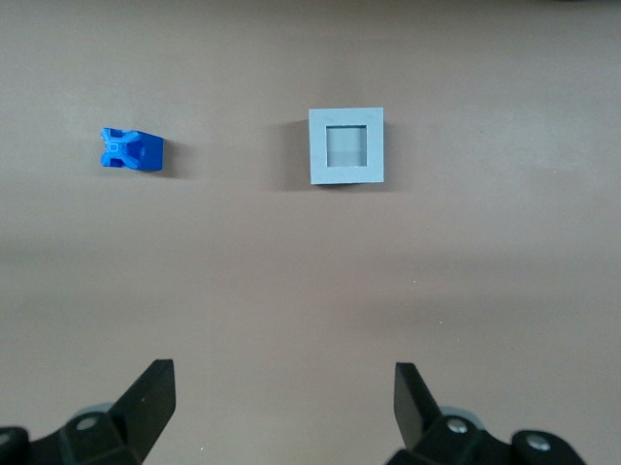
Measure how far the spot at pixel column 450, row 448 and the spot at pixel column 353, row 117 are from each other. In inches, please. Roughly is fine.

16

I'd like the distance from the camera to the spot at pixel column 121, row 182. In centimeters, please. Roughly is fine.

52

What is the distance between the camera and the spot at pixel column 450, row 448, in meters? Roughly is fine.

0.09

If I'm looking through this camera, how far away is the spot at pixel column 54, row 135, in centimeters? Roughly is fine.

51

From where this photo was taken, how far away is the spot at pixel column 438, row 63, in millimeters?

522

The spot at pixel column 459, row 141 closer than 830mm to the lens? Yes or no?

yes

